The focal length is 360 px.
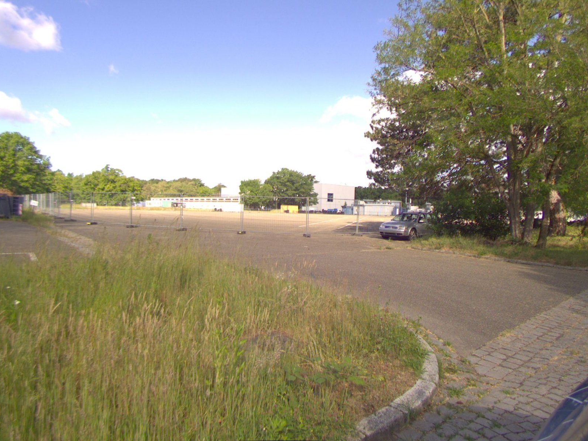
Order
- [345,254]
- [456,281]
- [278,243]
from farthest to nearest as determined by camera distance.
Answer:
1. [278,243]
2. [345,254]
3. [456,281]

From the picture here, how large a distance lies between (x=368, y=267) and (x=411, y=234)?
31.6ft

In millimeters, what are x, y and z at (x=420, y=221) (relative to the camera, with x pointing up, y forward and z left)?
(-17, 18834, -6467)

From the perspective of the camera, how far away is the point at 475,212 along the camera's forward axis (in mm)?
15036

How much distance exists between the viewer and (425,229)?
19098 millimetres

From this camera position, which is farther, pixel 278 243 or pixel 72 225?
pixel 72 225

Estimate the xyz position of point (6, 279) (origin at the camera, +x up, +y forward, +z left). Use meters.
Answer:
(-0.66, 4.15, 3.33)

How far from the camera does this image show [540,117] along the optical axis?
11.1 meters

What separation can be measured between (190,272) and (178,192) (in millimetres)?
14999

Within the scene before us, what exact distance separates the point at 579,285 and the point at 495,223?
26.3 feet

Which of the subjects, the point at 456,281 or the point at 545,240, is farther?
the point at 545,240

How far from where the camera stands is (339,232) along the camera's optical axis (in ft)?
71.8

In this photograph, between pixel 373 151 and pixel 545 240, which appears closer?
pixel 545 240

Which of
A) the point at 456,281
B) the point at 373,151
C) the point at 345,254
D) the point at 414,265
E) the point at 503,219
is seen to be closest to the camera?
the point at 456,281

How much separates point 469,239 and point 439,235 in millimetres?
2338

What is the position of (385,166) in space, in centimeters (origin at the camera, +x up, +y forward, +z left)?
(327, 2295, -573)

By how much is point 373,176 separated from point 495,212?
8.51 meters

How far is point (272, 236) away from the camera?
1781 cm

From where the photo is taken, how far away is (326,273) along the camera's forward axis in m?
8.40

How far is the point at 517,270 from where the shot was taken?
389 inches

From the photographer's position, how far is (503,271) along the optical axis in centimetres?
954

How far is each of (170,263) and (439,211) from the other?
567 inches

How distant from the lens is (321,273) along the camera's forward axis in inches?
325
